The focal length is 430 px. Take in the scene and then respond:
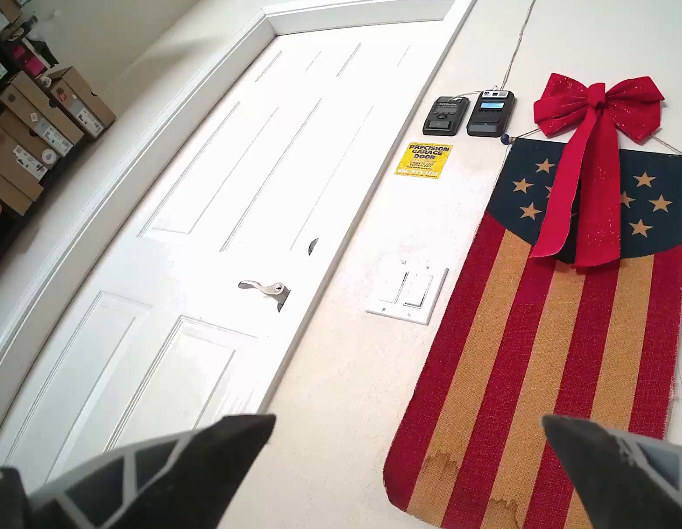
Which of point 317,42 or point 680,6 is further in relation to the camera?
point 317,42

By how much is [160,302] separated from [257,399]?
1.668ft

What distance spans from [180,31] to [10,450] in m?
1.791

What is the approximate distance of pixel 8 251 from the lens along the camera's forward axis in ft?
4.484

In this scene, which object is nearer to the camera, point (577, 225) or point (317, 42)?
point (577, 225)

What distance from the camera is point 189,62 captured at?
1666 mm

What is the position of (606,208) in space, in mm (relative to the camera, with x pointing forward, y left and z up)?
(639, -430, 100)

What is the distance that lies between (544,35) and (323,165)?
65.8 centimetres

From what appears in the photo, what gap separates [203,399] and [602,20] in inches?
51.62

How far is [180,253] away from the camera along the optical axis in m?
1.153

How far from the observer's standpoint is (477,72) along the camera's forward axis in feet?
3.316

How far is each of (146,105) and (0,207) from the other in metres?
0.602

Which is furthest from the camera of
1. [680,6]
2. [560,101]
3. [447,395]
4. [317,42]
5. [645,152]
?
[317,42]

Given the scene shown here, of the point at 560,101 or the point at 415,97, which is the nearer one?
the point at 560,101

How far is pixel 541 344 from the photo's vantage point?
575mm

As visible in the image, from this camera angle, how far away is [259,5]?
179.8 centimetres

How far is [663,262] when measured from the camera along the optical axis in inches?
22.54

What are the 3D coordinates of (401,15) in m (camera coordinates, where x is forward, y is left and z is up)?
(1.435, -0.189, 0.854)

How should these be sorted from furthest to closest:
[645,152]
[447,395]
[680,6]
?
[680,6], [645,152], [447,395]

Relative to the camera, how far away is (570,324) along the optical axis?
1.883 feet

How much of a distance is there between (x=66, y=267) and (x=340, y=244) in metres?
0.867

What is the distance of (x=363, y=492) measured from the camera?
0.554m

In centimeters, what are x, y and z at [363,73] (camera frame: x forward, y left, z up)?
(135.7, -6.3, 60.3)
